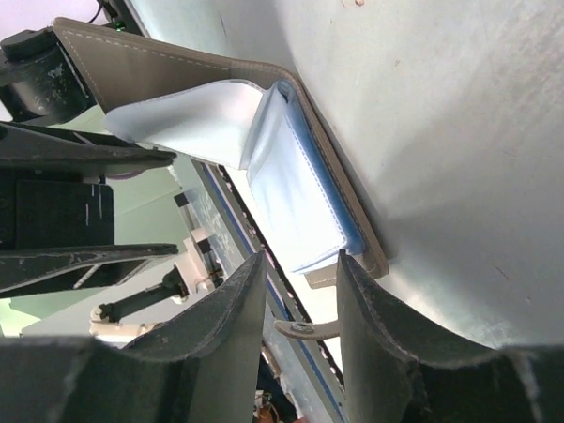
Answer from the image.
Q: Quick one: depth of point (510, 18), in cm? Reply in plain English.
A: Relative to the camera, point (510, 18) sits at a depth of 6.4 centimeters.
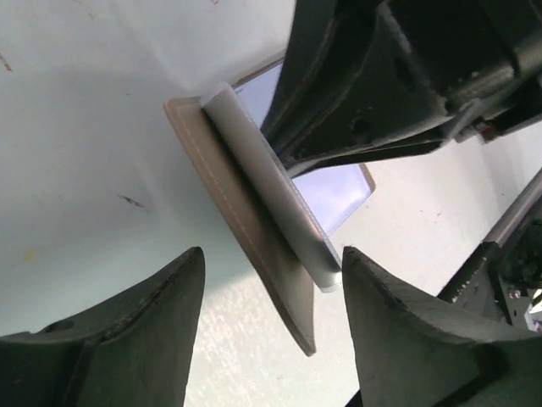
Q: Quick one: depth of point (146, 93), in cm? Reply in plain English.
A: Relative to the camera, point (146, 93) sits at a depth of 16.8 centimeters.
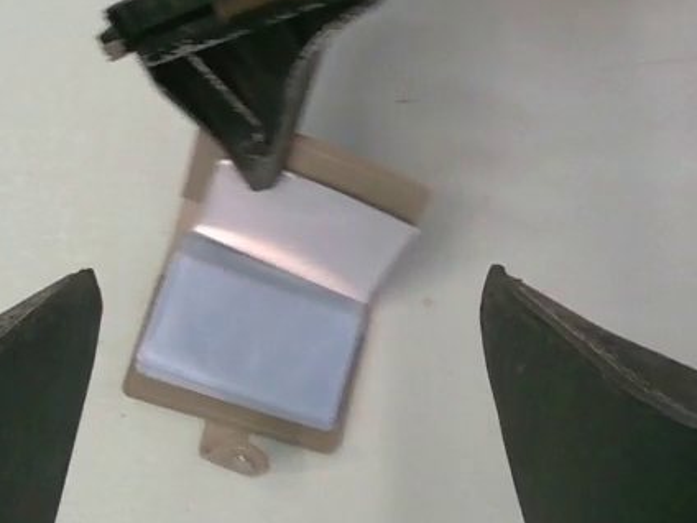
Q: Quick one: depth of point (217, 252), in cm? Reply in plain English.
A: Relative to the camera, point (217, 252) sits at a depth of 33.2 centimeters.
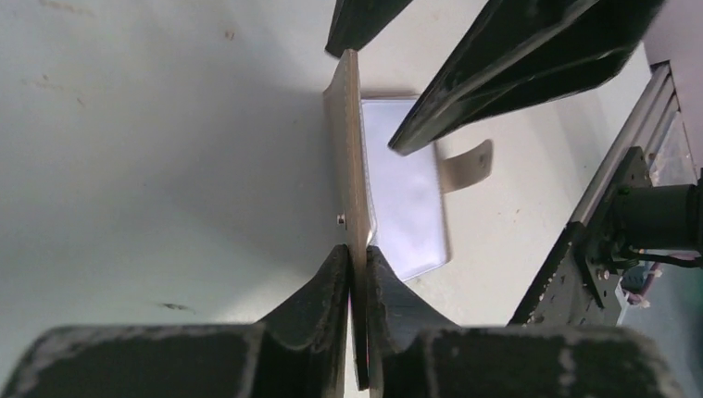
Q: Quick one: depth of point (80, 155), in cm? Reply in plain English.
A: Relative to the camera, point (80, 155) sits at a depth of 14.0 centimeters.
